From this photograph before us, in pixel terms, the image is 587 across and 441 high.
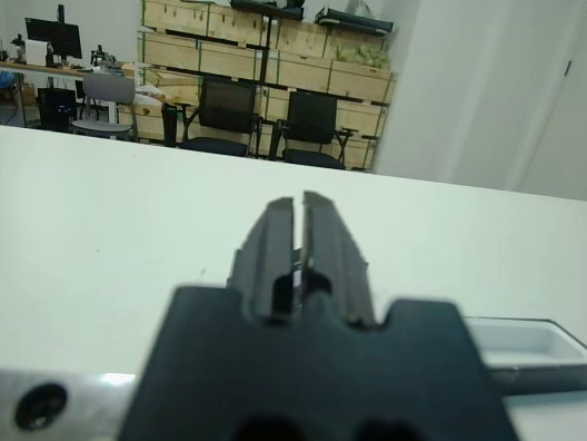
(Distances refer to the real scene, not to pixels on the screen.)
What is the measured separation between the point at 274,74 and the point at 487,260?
10.358 ft

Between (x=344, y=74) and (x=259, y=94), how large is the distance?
81.3 centimetres

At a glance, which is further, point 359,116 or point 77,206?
point 359,116

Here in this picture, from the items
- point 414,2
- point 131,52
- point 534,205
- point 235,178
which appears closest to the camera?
point 235,178

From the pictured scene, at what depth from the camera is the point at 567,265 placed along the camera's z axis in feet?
1.331

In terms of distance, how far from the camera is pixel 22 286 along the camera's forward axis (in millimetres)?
215

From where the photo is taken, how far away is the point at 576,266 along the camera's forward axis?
41.0 cm

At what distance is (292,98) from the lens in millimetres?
2896

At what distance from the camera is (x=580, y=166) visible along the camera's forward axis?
2.269m

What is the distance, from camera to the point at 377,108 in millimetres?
3146

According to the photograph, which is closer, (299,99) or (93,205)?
(93,205)

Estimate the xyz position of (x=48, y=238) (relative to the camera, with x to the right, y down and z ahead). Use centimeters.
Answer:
(-20.5, 1.5, 27.4)

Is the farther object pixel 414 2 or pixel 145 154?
pixel 414 2

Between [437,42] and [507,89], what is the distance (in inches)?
26.96

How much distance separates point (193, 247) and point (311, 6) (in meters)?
3.678

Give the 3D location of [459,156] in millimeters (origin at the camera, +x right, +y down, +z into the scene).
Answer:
(1475, -566, 2932)

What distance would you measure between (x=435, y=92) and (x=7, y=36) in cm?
430.8

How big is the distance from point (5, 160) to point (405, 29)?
10.401ft

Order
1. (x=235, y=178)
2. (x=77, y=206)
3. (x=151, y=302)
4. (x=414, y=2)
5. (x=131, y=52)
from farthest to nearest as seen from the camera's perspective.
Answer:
(x=131, y=52) → (x=414, y=2) → (x=235, y=178) → (x=77, y=206) → (x=151, y=302)

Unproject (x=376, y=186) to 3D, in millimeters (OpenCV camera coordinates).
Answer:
(156, -64, 619)

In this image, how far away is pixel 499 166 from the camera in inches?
113.53

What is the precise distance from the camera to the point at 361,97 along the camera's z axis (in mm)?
3167

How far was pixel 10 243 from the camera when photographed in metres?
0.259
